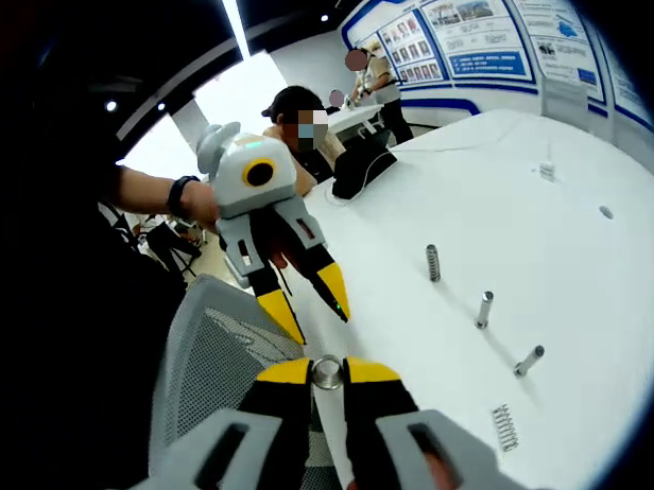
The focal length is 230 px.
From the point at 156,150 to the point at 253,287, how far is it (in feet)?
16.036

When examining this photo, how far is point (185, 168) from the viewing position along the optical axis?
360.8 centimetres

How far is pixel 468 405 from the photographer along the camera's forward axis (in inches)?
5.62

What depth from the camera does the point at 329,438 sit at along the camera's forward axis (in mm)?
175

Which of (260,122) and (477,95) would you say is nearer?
(477,95)

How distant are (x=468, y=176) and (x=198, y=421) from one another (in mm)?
624

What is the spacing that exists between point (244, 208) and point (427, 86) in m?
3.368

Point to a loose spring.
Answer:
(502,426)

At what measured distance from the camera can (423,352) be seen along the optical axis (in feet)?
0.699

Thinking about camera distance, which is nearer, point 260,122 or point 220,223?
point 220,223

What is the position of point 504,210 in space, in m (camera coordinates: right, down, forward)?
(0.311, -0.064, 0.298)

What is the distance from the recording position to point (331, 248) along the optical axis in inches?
17.18

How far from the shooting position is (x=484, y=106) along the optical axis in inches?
65.54

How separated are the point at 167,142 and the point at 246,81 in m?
1.927

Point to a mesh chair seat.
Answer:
(214, 352)

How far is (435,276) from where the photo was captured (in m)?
0.271

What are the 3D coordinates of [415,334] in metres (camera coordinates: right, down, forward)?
(0.105, 0.105, 0.235)

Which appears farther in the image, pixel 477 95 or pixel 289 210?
pixel 477 95

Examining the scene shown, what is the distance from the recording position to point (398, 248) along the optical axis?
1.163 ft
